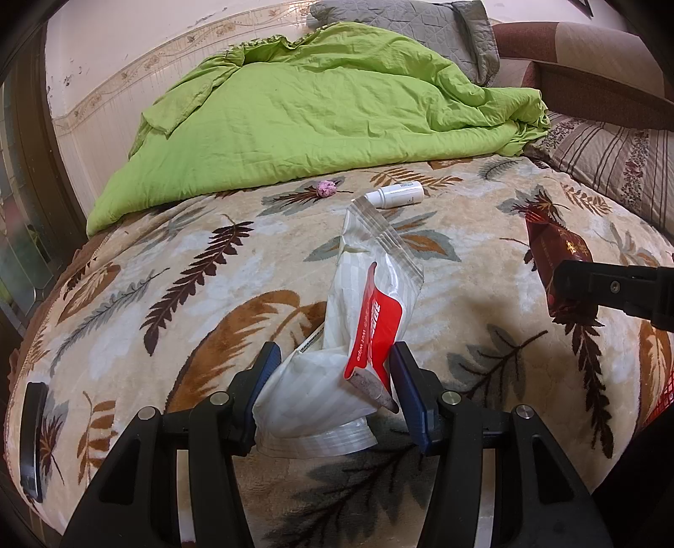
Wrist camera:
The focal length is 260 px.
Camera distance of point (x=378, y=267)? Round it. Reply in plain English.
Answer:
The depth is 0.13 m.
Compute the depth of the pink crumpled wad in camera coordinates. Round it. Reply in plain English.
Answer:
It's about 0.38 m away.
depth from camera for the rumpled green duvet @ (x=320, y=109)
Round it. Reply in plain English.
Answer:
0.49 m or so.
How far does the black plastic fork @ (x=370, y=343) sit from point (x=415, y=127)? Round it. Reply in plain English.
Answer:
This image doesn't seem to have a black plastic fork in it.
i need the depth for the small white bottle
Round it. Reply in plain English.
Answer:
It's roughly 0.32 m from the lens.
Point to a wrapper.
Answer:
(x=556, y=253)
